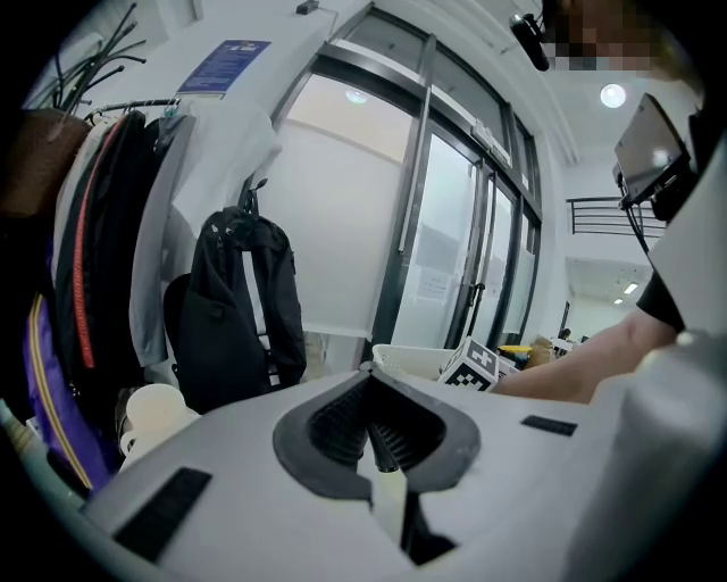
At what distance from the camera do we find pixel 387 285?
1094mm

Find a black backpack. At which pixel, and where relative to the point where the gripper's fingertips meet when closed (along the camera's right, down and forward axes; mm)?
[245,306], offset (-292, -8, 246)

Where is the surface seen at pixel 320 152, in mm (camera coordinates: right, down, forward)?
(-276, -816, 867)

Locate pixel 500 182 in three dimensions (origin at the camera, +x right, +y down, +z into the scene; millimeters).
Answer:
(1515, -1187, 1466)

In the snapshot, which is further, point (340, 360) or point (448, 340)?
point (448, 340)

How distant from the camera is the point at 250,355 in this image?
304mm

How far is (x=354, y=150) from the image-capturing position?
3.068ft

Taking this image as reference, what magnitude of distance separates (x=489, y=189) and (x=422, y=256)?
44.99 inches

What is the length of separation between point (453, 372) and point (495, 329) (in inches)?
85.60

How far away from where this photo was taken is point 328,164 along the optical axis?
0.895m

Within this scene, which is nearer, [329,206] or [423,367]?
[423,367]

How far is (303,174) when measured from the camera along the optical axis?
85.7cm

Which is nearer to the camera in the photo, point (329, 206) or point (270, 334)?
point (270, 334)

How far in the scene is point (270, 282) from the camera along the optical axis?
0.407 meters

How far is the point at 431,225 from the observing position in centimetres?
119.1

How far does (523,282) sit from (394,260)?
89.10 inches

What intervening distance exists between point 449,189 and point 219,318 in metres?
1.602

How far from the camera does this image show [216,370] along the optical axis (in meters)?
0.252
